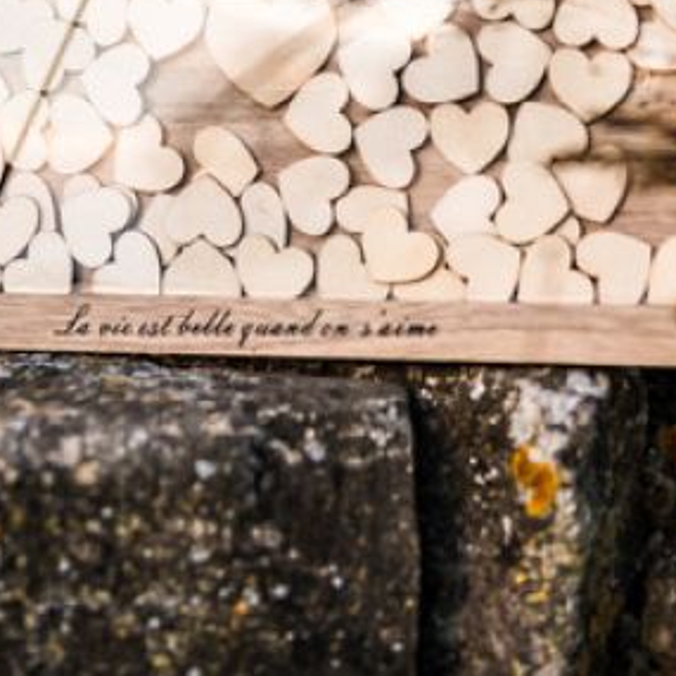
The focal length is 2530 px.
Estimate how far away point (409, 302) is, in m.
0.945
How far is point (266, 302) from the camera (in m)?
0.954
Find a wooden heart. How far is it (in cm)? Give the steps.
Position in the image: (269, 41)
Opposite edges: (207, 46), (335, 39)
Apparent size = sqrt((335 - 207)**2 + (46 - 39)**2) = 128 px
Actual size ~ 4.9 cm
Distance from the camera = focal length * actual size / apparent size = 2530 * 4.9 / 128 = 96.9 cm
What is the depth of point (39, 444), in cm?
86.7
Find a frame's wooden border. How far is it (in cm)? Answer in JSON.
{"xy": [96, 311], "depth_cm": 96.3}
